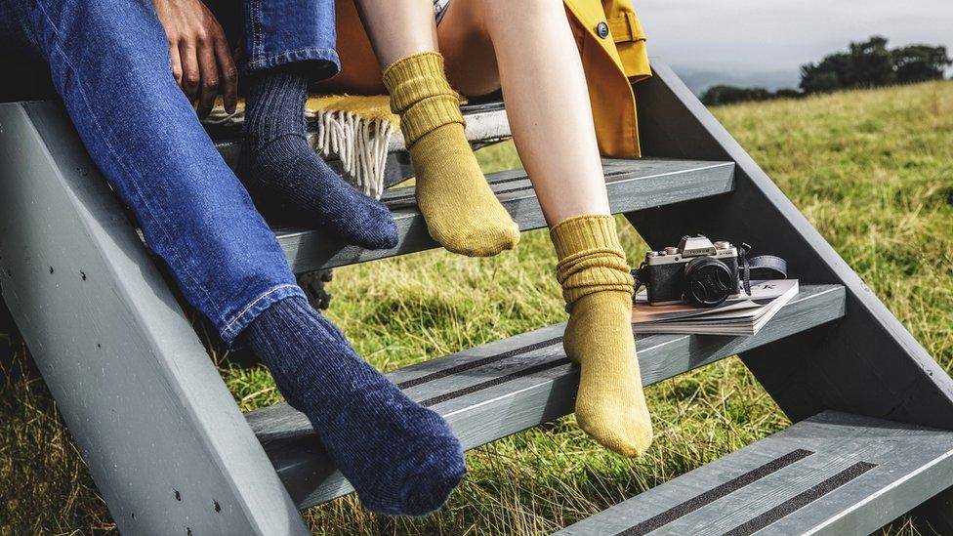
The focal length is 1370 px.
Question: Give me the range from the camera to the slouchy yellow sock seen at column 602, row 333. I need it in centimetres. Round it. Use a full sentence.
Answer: The distance from the camera to the slouchy yellow sock seen at column 602, row 333 is 177 centimetres.

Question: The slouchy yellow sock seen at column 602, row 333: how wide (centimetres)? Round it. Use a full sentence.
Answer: Side to side, the width of the slouchy yellow sock seen at column 602, row 333 is about 9 centimetres.

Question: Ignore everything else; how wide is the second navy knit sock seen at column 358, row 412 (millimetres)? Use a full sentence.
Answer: From the image, the width of the second navy knit sock seen at column 358, row 412 is estimated at 99 millimetres.

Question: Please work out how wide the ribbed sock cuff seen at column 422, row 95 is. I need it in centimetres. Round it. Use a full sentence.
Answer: A grasp on the ribbed sock cuff seen at column 422, row 95 requires a jaw opening of about 9 centimetres.

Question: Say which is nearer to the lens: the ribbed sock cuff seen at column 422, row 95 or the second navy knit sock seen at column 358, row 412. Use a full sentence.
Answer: Between the ribbed sock cuff seen at column 422, row 95 and the second navy knit sock seen at column 358, row 412, the one more in the foreground is the second navy knit sock.

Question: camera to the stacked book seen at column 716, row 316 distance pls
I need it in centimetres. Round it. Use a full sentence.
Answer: The estimated depth of the stacked book seen at column 716, row 316 from the camera is 192 centimetres.

